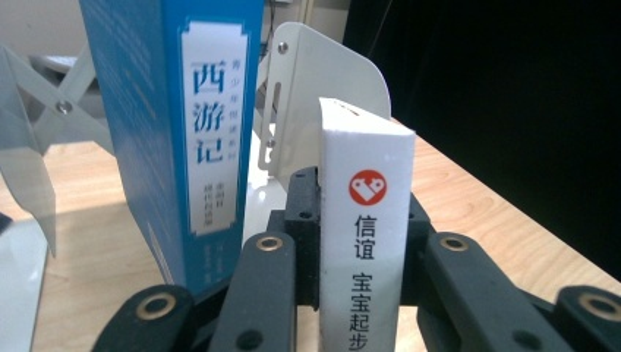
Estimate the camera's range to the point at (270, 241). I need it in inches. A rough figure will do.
3

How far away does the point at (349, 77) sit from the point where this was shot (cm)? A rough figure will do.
23

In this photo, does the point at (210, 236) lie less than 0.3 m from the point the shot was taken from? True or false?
True.

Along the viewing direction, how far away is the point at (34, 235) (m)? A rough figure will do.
0.25

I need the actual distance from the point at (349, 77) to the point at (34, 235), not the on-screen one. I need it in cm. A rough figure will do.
28

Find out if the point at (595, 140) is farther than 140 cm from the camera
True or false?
False.

